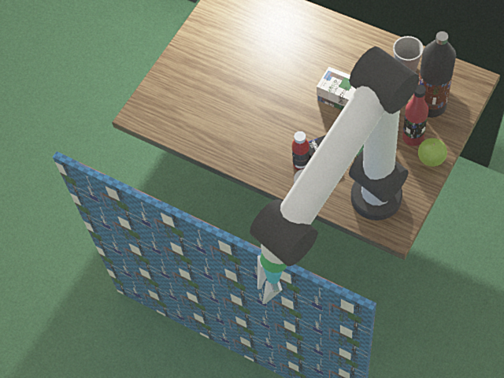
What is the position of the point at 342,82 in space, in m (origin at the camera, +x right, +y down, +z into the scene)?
(0.253, -0.300, 2.708)

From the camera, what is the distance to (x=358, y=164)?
245.1cm

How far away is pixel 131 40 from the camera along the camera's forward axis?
390.9 cm

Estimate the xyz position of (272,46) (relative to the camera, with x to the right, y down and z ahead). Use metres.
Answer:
(0.060, -0.426, 2.872)

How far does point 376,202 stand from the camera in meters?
2.537

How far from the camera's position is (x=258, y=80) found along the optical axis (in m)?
2.814

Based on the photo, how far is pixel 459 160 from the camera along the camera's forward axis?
11.592ft

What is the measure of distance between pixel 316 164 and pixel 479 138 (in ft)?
4.729

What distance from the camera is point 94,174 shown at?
2539mm

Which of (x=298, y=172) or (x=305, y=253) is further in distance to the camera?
(x=298, y=172)

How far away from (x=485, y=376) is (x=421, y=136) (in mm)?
949

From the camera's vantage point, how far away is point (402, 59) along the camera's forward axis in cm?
268.8

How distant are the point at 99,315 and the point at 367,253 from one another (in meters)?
0.956

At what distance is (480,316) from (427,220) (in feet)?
1.299

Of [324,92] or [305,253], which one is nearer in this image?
[305,253]

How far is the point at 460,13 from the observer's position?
2904 mm

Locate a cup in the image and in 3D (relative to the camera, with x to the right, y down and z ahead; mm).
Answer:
[408,51], at (449, -395, 2769)

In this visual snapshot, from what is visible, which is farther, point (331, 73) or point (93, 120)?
point (93, 120)
